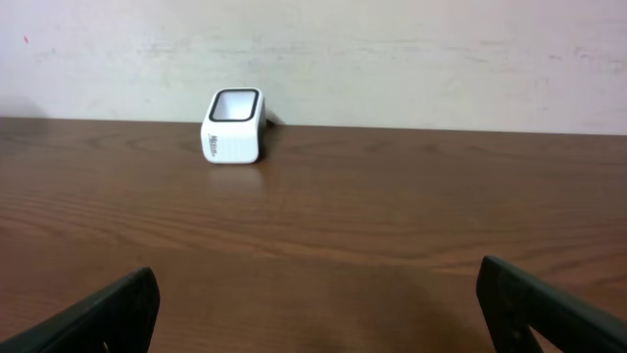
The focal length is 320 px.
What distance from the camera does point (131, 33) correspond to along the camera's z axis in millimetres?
567

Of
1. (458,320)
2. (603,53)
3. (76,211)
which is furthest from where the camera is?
(603,53)

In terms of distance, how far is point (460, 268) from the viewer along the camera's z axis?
1.011ft

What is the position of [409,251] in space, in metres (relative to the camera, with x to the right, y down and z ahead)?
(0.103, 0.079, 0.329)

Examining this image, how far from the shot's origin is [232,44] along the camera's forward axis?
551 millimetres

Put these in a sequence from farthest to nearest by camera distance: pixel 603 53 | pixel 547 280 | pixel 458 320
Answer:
pixel 603 53, pixel 547 280, pixel 458 320

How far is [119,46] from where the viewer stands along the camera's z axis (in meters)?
0.582

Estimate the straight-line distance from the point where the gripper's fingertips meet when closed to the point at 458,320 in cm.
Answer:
22.5

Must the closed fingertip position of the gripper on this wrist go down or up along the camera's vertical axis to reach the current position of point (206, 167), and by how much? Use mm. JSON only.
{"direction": "up", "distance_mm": 47}

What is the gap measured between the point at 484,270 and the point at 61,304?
350 mm

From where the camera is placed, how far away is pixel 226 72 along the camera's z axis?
57.9cm

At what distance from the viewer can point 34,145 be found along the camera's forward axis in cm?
57.7

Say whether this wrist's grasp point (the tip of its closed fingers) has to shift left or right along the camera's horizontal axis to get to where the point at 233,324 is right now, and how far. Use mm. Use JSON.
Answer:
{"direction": "left", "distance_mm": 64}

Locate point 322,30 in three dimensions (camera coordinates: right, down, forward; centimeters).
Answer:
(2.0, -23.6, 51.9)

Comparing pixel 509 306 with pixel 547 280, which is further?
pixel 547 280

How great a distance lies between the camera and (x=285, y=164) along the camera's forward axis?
1.611ft

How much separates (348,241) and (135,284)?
0.916 feet

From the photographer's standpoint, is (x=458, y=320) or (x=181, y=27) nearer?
(x=458, y=320)

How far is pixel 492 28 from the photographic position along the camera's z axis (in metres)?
0.485

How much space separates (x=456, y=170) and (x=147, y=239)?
16.46 inches

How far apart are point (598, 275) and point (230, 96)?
505mm

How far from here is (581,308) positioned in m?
0.065

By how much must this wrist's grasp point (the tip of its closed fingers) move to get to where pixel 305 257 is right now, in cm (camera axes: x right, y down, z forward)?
(-0.5, 4.9, 23.2)

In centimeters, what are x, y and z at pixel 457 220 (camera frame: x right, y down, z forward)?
(17.1, 5.2, 36.9)

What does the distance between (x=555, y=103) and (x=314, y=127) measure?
414 mm

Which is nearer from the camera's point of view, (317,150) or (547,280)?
(547,280)

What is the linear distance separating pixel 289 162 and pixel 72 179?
0.324 m
